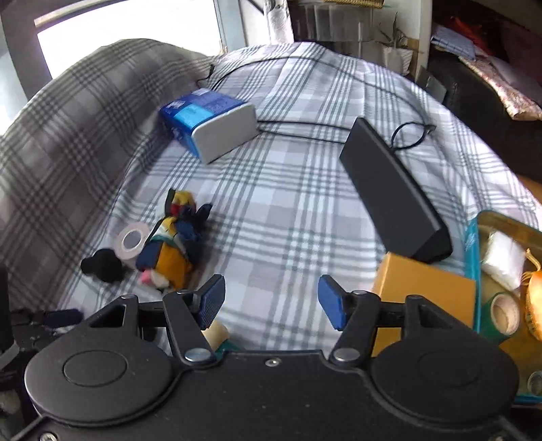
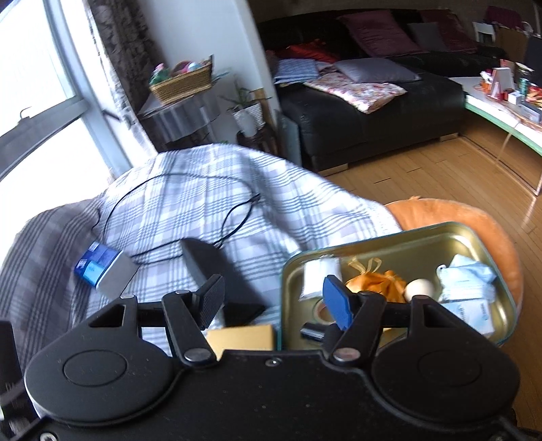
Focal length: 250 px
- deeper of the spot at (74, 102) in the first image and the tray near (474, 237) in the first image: The spot at (74, 102) in the first image.
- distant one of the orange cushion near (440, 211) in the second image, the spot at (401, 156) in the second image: The spot at (401, 156) in the second image.
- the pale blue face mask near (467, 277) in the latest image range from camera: 23.7 cm.
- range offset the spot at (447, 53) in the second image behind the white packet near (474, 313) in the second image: 129.1 cm.
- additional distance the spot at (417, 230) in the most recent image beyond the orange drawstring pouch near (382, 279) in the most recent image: 4.9 cm.
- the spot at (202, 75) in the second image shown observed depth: 76.3 cm.
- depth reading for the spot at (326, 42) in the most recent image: 179.8 cm.
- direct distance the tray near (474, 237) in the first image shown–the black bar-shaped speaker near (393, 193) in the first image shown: 9.9 cm.
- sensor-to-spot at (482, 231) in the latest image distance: 30.0 cm.
